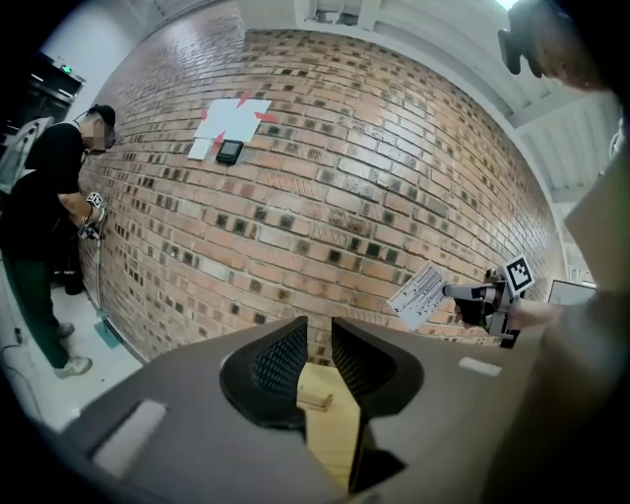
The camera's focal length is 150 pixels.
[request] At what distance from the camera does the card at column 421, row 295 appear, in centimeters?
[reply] about 28.1 cm
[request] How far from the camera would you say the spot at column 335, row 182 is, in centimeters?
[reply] about 46.8 cm
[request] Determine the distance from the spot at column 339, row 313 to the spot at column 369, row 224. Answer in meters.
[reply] about 0.327 m
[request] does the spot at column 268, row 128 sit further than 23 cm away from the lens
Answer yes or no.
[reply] yes
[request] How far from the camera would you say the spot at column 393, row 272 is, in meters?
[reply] about 0.494 m
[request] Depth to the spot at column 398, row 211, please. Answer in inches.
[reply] about 18.8 in
